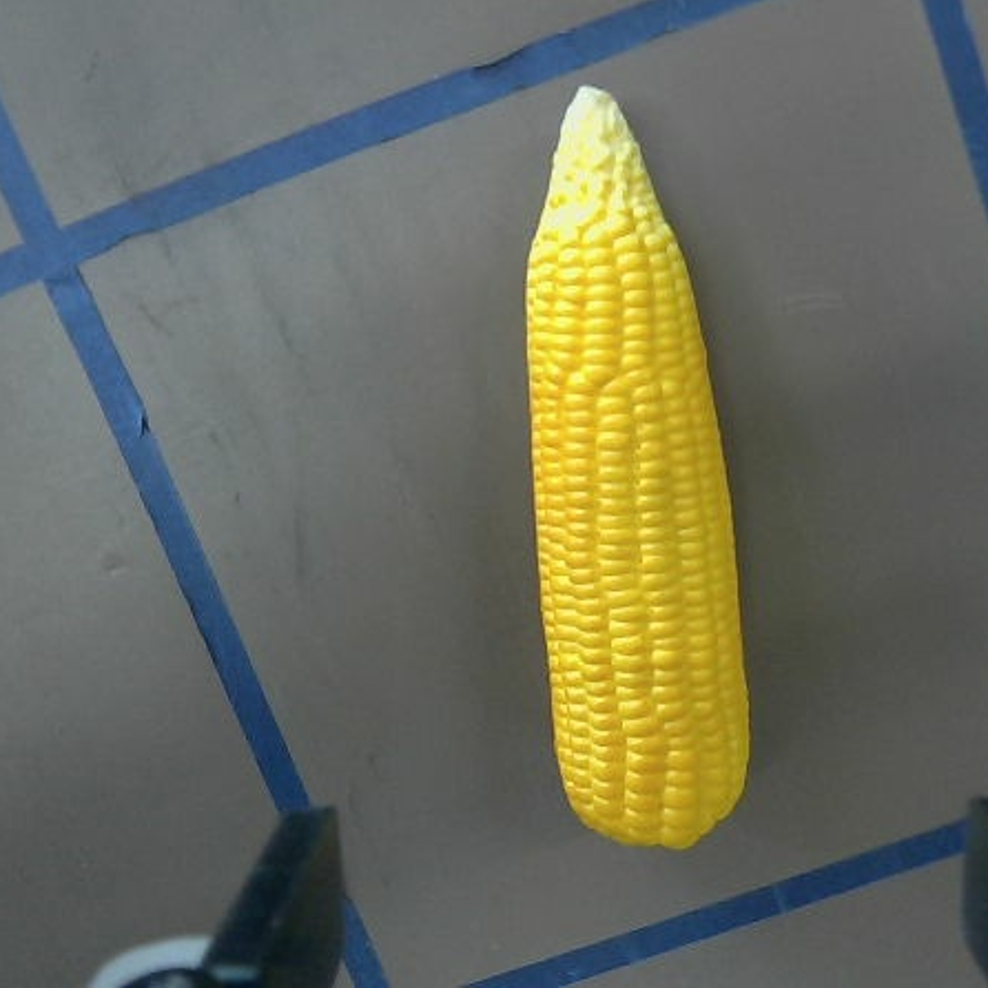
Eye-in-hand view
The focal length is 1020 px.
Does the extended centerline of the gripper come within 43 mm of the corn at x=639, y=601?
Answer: Yes.
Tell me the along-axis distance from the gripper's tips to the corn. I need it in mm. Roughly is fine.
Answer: Around 76 mm.
